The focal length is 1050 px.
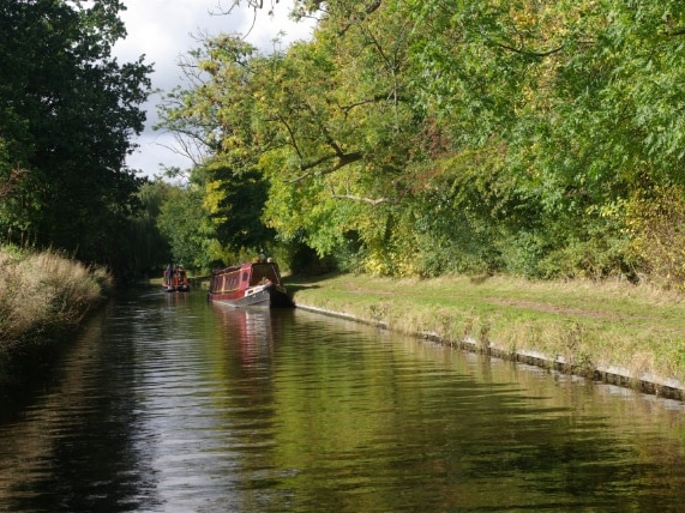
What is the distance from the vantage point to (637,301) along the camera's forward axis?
24887 millimetres

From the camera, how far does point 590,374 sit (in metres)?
17.6

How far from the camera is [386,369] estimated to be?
20271mm

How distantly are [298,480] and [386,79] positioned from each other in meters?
26.2

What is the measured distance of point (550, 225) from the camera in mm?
32007

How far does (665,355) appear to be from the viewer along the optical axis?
1530 centimetres

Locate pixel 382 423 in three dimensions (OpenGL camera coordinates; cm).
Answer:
(53, -223, -1399)

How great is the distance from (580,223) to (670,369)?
15.8 meters

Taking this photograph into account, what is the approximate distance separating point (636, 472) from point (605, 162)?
984cm

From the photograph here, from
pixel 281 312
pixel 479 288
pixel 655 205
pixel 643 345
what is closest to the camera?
pixel 643 345

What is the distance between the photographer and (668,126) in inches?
615

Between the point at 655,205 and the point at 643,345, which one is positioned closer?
the point at 643,345

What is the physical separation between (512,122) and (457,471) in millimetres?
12688

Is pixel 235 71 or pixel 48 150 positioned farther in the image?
pixel 48 150

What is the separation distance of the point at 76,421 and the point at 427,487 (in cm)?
706

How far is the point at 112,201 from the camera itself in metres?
51.4

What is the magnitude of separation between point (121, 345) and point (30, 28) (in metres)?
20.9

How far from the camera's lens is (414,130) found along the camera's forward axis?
3831 cm

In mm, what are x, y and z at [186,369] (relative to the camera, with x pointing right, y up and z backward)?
(-3256, -2367, -22002)

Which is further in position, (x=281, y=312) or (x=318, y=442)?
(x=281, y=312)

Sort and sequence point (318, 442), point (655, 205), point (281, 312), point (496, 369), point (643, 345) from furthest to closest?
point (281, 312) → point (655, 205) → point (496, 369) → point (643, 345) → point (318, 442)

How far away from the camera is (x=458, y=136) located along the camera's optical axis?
34.2m

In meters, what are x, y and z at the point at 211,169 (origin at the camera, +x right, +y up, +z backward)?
(-7.78, 5.18, -62.71)
